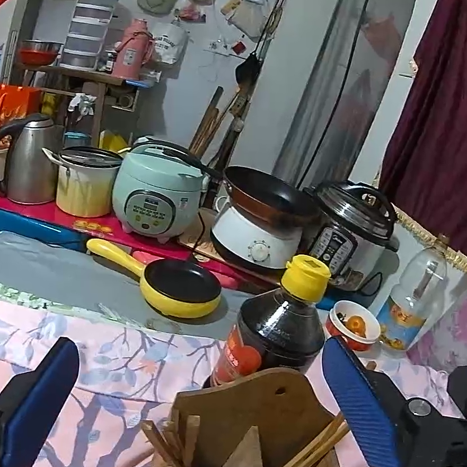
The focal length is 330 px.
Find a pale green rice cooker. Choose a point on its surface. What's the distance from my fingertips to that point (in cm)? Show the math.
Where the fingertips would meet: at (200, 336), depth ≈ 13.1 cm
Pale green rice cooker: at (155, 193), depth ≈ 70.0 cm
Ahead = object depth - fingertip depth = 70.0 - 13.1 = 56.9 cm
Right of the fingertips ≈ -9.9 cm
Down from the fingertips ≈ -16.1 cm
Distance = √(ahead² + right² + down²) = √(56.9² + (-9.9)² + (-16.1)²) = 60.0 cm
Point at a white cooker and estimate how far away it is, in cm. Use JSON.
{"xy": [246, 240], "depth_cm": 74.4}
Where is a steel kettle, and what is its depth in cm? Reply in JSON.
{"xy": [25, 161], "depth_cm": 70.4}
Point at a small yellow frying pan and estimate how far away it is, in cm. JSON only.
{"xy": [182, 285], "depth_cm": 59.0}
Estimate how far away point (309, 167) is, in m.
2.075
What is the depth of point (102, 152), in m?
0.802
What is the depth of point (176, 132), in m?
2.153
